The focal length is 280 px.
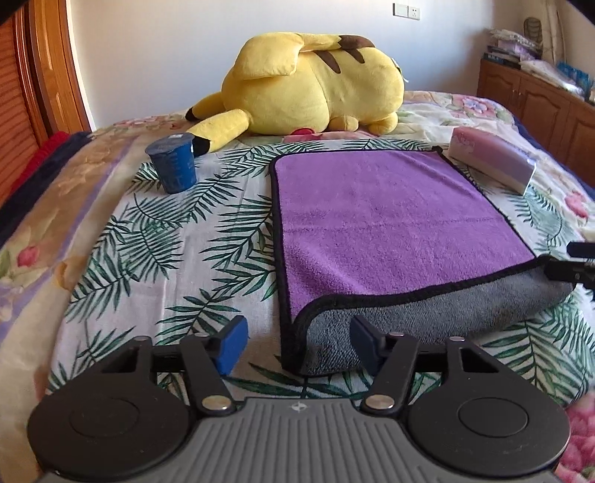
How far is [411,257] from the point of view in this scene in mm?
238

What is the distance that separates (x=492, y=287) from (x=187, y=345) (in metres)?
0.24

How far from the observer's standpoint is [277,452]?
4.5 cm

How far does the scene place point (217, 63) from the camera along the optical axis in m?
1.17

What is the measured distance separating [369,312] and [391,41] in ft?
5.44

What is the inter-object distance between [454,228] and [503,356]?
14.9 centimetres

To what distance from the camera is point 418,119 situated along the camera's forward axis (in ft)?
2.00

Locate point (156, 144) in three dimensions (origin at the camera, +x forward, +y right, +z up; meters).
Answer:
(0.312, -0.193, 0.152)

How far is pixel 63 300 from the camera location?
226 millimetres

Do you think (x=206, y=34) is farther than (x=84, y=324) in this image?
Yes

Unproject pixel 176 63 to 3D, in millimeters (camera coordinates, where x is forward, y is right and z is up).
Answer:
(1121, -676, 1058)

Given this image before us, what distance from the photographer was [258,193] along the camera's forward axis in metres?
0.33

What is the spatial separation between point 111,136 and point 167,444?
0.76 meters

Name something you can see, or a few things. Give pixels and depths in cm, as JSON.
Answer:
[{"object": "purple towel", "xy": [387, 223], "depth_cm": 27.2}, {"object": "yellow plush toy", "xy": [316, 86], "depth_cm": 46.1}, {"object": "blue cup", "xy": [175, 164], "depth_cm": 30.8}, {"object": "leaf-print bedspread", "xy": [179, 245], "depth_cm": 26.1}]

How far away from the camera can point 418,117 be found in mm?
614

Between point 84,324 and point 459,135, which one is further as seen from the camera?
point 459,135

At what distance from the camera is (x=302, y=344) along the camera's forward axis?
0.519 feet

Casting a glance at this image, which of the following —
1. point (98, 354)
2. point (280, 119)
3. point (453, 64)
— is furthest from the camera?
point (453, 64)
